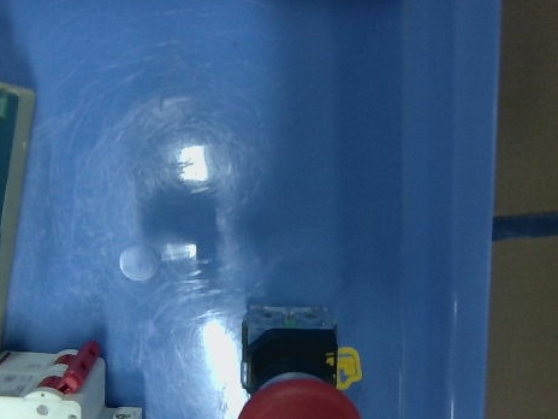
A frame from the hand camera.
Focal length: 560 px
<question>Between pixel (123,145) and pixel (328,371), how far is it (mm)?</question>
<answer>107 mm</answer>
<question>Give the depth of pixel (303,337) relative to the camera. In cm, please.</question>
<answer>19.5 cm</answer>
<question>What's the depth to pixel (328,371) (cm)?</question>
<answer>18.5 cm</answer>
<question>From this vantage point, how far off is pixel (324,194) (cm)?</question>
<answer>20.5 cm</answer>
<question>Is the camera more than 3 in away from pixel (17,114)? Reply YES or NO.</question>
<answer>YES</answer>
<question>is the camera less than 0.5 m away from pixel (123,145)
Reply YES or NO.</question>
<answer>YES</answer>
